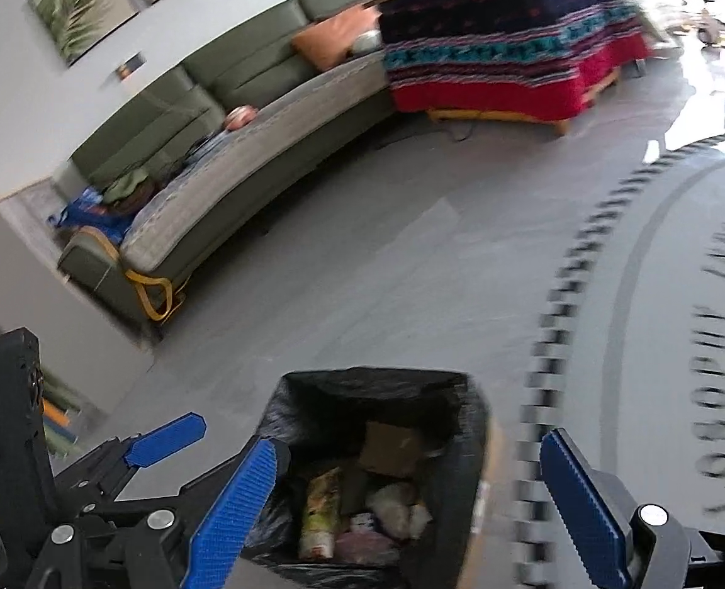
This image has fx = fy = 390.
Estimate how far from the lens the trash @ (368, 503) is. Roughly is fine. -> Roughly 23 in.
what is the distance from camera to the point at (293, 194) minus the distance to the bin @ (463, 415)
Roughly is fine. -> Roughly 55 in.
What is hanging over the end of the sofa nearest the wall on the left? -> A yellow strap is hanging over that end of the sofa.
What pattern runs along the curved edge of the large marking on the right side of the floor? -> A black-and-white checkered pattern runs along the curved edge.
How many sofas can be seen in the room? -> There is one sofa in the room.
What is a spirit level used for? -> A spirit level is used to check whether a surface is perfectly horizontal or vertical.
